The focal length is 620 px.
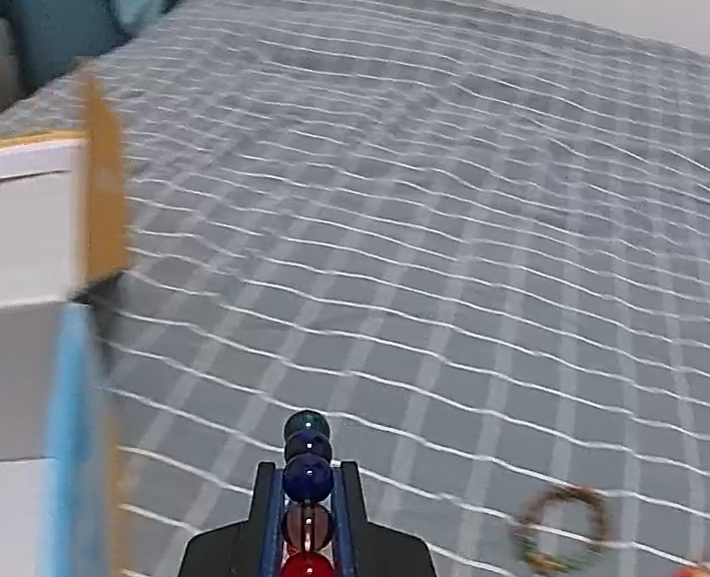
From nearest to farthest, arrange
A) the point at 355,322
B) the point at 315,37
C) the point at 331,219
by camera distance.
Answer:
the point at 355,322
the point at 331,219
the point at 315,37

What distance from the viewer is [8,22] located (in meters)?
0.794

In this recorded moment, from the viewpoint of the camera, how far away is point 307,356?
42.1 centimetres

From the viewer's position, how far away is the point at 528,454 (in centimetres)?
36.3

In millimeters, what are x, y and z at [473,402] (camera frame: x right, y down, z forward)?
(77, 73, 393)

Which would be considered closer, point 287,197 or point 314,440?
point 314,440

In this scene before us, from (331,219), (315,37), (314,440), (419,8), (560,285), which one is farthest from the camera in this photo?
(419,8)

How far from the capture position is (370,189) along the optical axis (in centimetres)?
62.6

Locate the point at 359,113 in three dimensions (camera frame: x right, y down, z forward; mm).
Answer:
(7, -223, 768)

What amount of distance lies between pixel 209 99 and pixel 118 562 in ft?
2.129

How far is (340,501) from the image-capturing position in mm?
105

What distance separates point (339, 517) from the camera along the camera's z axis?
0.328 feet

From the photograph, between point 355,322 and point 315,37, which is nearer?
point 355,322

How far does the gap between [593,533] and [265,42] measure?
851 mm

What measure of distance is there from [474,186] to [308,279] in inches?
9.89

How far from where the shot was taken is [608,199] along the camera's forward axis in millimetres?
657

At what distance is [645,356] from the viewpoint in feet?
1.474

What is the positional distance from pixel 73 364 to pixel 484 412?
25.4cm

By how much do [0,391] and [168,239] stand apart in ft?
0.828

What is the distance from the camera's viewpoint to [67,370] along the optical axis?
24.0 cm

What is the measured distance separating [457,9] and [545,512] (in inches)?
36.23

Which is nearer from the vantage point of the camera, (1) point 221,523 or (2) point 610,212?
(1) point 221,523

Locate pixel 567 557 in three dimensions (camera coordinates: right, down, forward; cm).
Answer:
(12.0, 14.6, 30.6)
